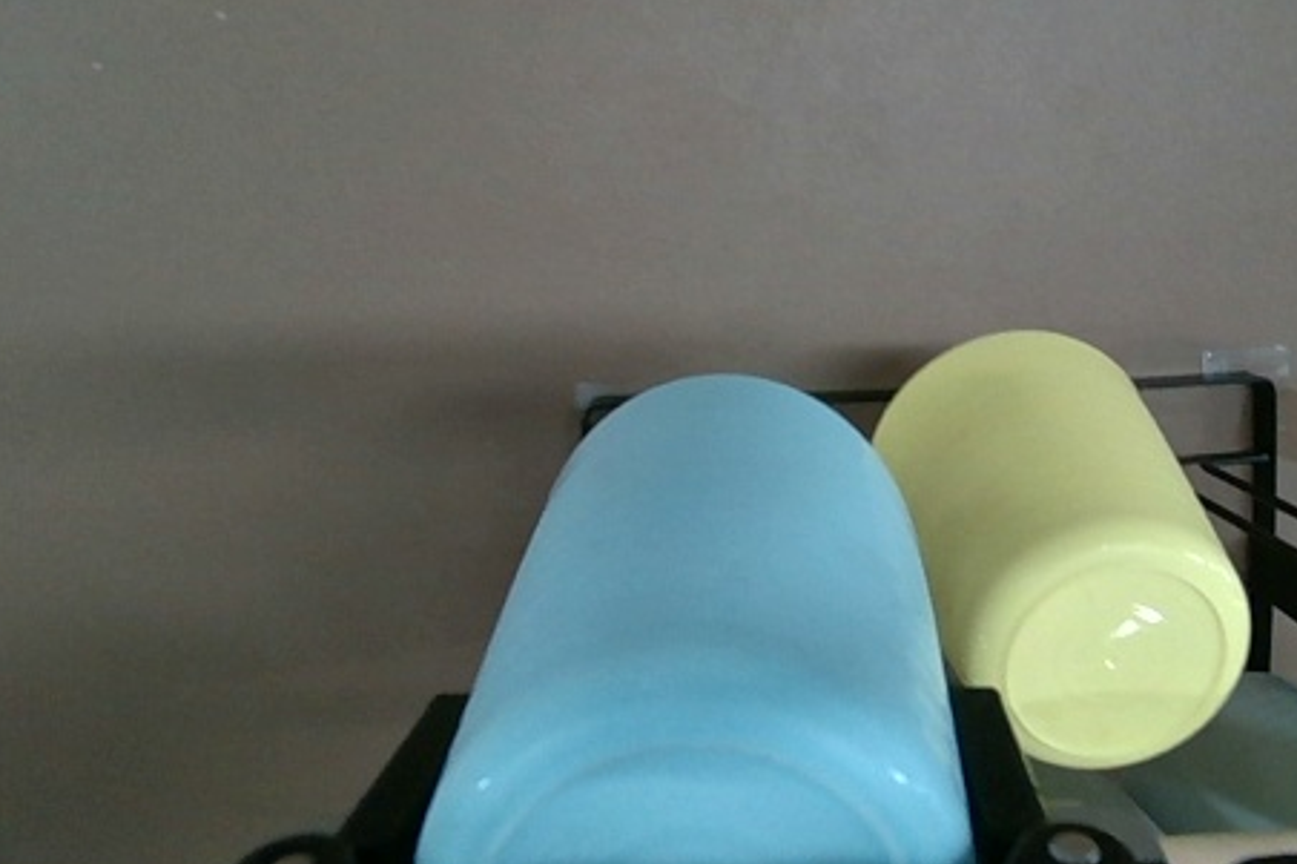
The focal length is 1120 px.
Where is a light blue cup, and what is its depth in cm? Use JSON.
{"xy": [701, 790], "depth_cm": 11.9}
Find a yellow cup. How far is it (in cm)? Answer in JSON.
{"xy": [1088, 598], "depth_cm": 21.2}
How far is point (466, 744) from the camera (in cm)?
12.6
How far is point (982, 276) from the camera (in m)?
0.371
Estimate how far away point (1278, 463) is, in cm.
38.9
